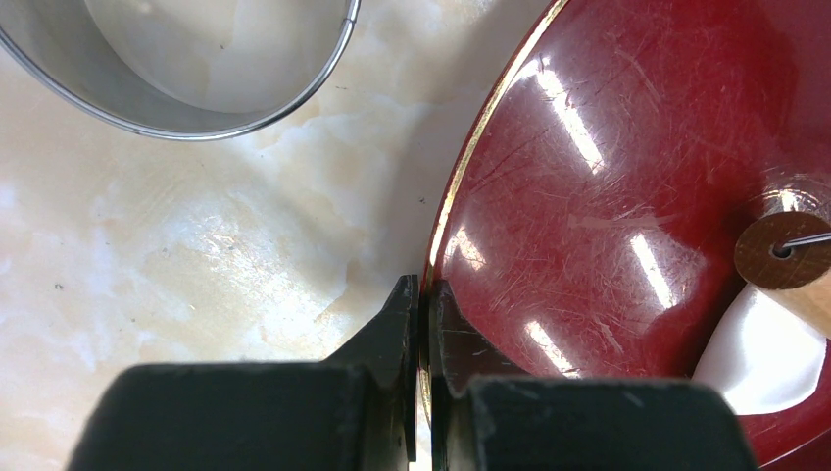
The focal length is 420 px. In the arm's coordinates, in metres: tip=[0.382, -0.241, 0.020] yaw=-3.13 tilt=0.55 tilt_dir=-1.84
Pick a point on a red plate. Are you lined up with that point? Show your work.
Red plate: at (588, 177)
Going straight down, the gripper lands at: (421, 287)
Gap right in the image ~ 0.057 m
Gap up in the image ~ 0.039 m
Image right, in the arm's axes = (cos(yaw), sin(yaw)) = (cos(-3.13), sin(-3.13)) = (-1.000, -0.012)
Image up, in the arm's axes = (-sin(yaw), cos(yaw)) = (0.012, -1.000)
Move = gap right * image right + gap up * image up = 0.057 * (-1.000, -0.012) + 0.039 * (0.012, -1.000) = (-0.057, -0.040) m
New position = tip + move = (0.382, -0.241) + (-0.057, -0.040) = (0.325, -0.281) m
Length of the move = sqrt((-0.057)**2 + (-0.040)**2) = 0.070 m
Lined up (within 0.02 m)? 0.070 >= 0.02, so no
